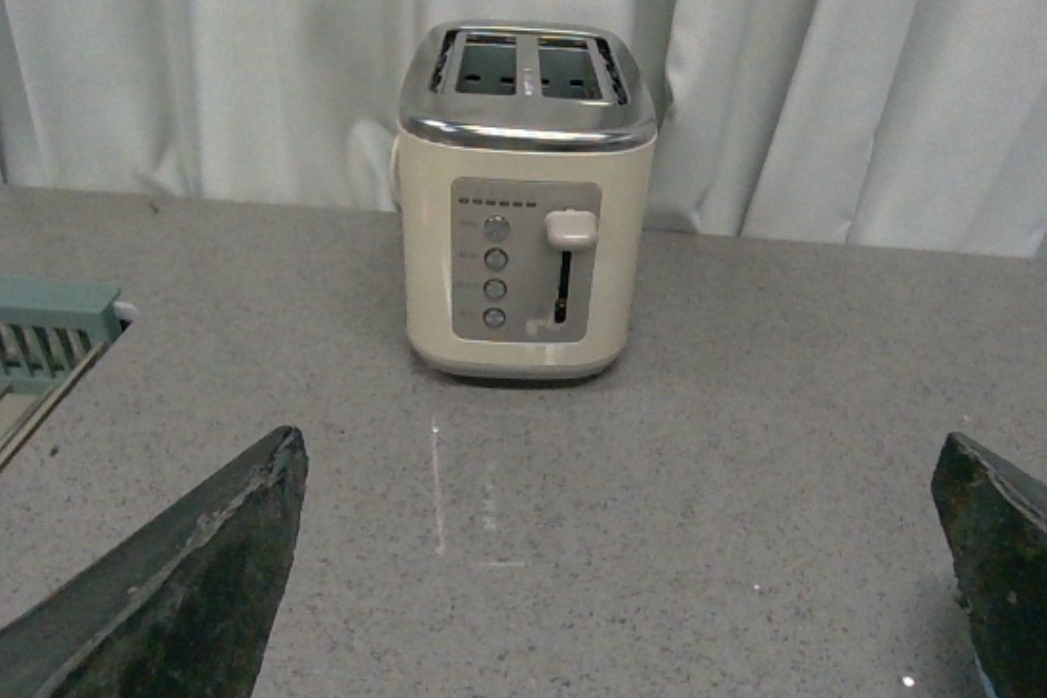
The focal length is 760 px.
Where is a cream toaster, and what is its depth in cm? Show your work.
Pixel: (494, 299)
Endpoints: (397, 189), (643, 213)
Size in the image = sqrt((643 - 397)^2 + (213 - 189)^2) = 247 px
Physical size ≈ 14.5 cm
Depth = focal length * physical size / size in the image = 760 * 14.5 / 247 = 44.6 cm
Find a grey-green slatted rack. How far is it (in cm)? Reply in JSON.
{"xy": [18, 337], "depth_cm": 58.1}
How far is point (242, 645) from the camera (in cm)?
8.3
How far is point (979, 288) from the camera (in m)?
0.673
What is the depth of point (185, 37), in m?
0.653
